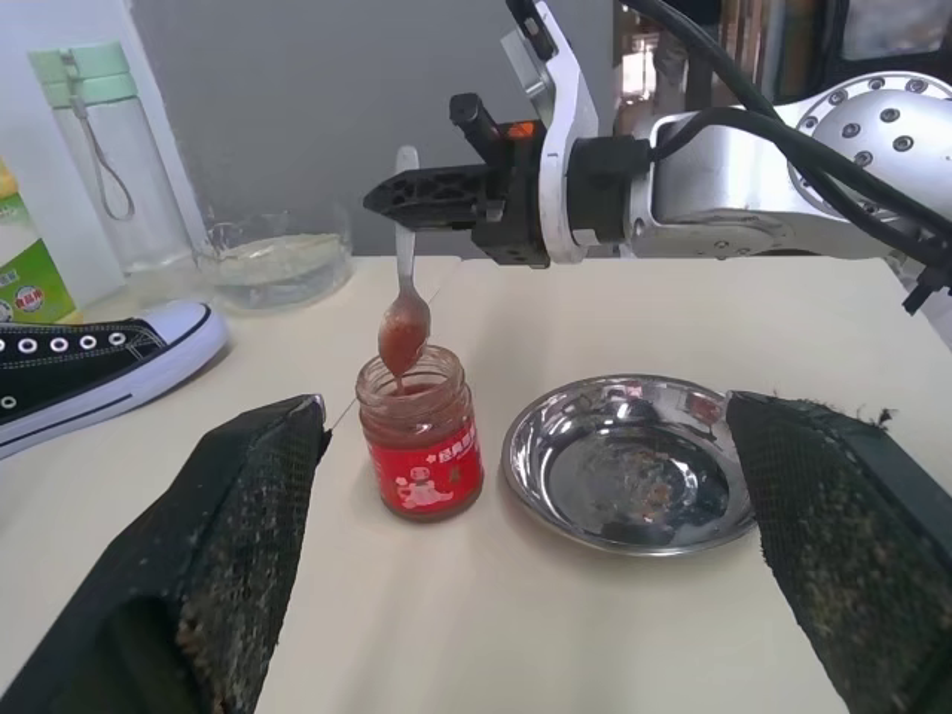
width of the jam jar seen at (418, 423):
5.3 centimetres
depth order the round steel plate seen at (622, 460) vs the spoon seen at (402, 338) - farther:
the round steel plate
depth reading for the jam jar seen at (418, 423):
27.4 centimetres
